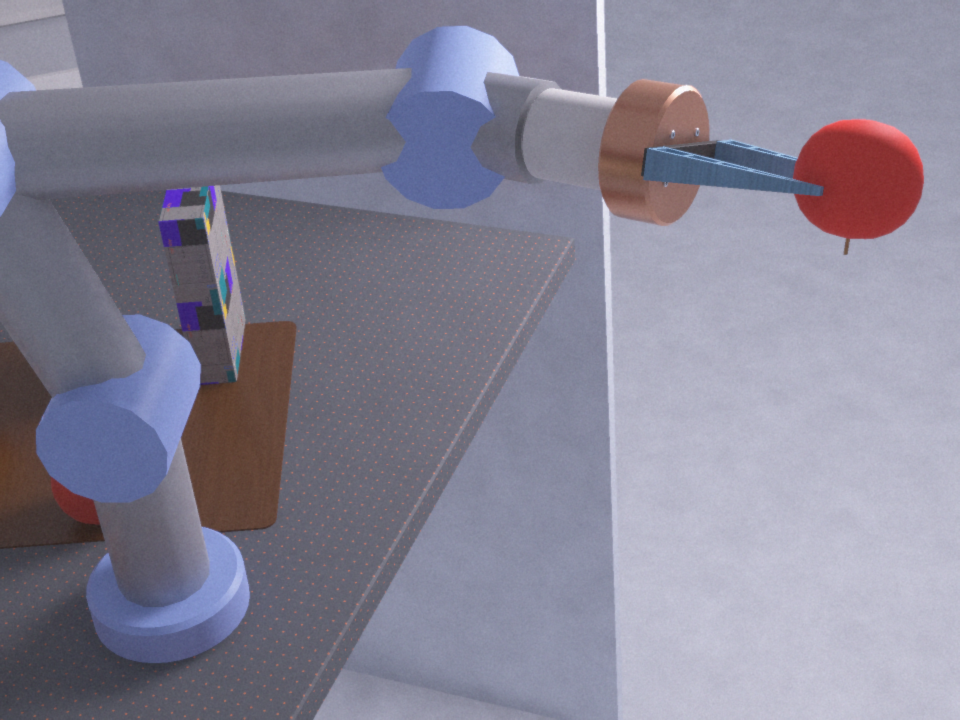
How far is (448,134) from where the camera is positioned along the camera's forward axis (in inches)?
39.45

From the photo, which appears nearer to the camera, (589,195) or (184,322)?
(184,322)

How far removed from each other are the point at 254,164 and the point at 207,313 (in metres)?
0.375

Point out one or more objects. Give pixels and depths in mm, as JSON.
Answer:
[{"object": "box", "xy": [204, 279], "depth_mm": 1318}]

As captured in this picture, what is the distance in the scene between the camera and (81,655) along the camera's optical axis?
1.136 m

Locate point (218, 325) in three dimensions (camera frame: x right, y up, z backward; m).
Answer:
(-0.220, 0.029, -1.346)

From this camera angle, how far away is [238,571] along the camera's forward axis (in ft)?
3.756

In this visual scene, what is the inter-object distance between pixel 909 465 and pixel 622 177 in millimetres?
1599

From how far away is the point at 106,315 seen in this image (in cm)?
100.4

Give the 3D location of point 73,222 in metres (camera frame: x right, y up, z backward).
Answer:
(-0.412, 0.139, -1.625)

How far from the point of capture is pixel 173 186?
3.224 feet

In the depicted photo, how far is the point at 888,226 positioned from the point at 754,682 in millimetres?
1309

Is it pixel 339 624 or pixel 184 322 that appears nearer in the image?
pixel 339 624

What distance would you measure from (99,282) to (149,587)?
230mm

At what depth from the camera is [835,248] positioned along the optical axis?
9.527ft

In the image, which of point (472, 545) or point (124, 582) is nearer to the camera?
point (124, 582)

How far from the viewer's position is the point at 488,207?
162.8 centimetres

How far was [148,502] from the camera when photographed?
3.497 feet
